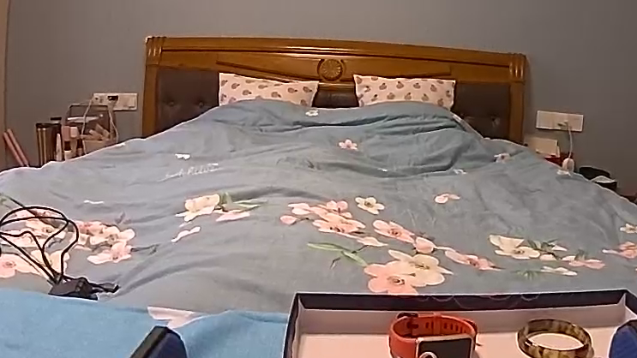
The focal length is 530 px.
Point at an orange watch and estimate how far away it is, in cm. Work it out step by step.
Pixel: (455, 340)
Opposite edges: (388, 338), (474, 341)
Size in the image = √((474 - 388)² + (341 - 338)²) = 86 px
Actual size ≈ 6.2 cm
Distance = focal length × actual size / size in the image = 530 × 6.2 / 86 = 38.2 cm
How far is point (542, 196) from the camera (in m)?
1.38
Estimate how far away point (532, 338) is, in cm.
42.1
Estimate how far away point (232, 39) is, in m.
2.31
